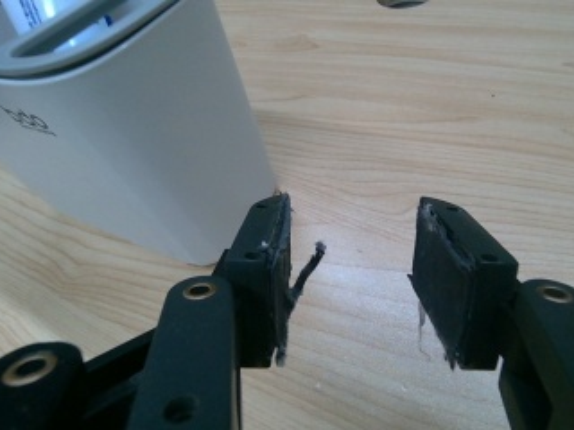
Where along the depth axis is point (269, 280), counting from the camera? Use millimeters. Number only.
77
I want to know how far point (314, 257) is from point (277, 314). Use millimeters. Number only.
108
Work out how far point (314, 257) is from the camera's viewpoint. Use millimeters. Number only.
188
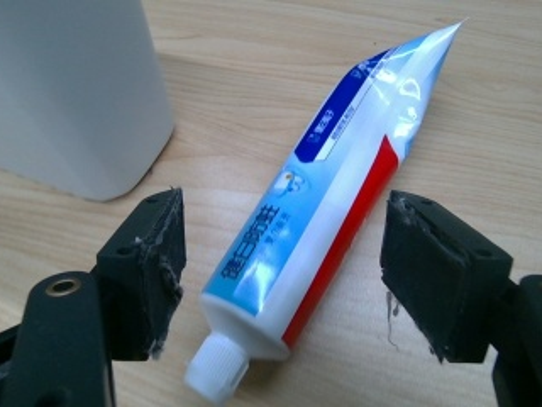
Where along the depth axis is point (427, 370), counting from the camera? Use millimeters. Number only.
141
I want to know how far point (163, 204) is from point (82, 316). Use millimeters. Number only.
39
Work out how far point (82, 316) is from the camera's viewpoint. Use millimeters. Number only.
58
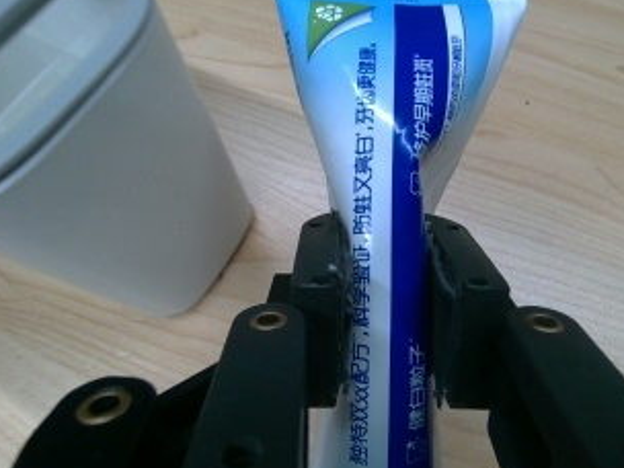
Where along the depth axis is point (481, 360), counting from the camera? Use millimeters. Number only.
73
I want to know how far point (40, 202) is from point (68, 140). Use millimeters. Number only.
16
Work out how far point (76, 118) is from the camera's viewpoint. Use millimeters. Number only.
98
